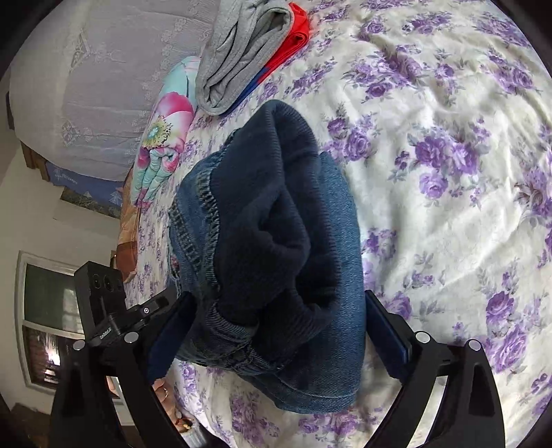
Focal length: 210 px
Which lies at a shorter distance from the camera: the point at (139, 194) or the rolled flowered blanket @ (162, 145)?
The rolled flowered blanket @ (162, 145)

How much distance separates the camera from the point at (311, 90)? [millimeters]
170 millimeters

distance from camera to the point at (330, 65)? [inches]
6.2 inches

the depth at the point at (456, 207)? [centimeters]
7.5 centimeters

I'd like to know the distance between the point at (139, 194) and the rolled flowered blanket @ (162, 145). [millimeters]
312 millimeters

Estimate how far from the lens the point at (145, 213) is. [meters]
0.683 meters

